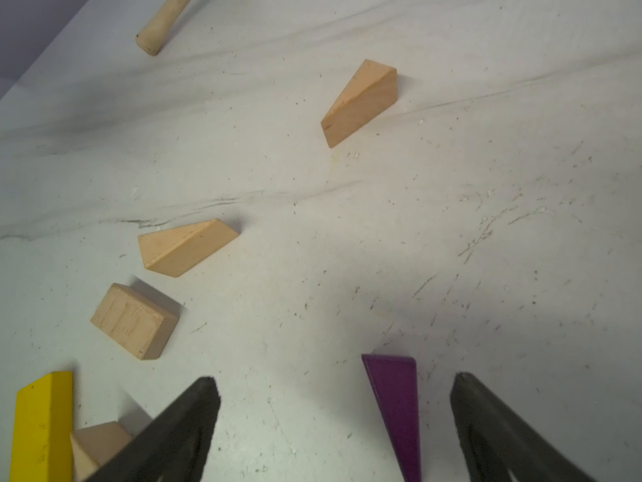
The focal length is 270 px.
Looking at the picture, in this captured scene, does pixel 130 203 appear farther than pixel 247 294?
Yes

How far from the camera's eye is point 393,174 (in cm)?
19.6

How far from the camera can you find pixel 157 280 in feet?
0.739

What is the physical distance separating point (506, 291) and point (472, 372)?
0.048 metres

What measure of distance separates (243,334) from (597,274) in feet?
0.707

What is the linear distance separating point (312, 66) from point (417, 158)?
5.67 inches

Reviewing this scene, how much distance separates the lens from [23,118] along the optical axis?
37.8 centimetres

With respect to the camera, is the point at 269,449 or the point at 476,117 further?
the point at 476,117

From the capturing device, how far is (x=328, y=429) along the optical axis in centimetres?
15.6

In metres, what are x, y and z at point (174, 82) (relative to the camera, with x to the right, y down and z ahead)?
(-0.166, -0.168, 0.312)

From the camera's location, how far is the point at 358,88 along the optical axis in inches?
7.55

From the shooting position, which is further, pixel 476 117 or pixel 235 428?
pixel 476 117

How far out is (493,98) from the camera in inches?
7.70

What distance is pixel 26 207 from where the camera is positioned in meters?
0.306

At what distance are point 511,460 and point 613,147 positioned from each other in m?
0.200

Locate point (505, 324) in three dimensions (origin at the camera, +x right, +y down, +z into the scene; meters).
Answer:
(0.104, 0.044, 0.148)

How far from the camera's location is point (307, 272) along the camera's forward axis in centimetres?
19.0

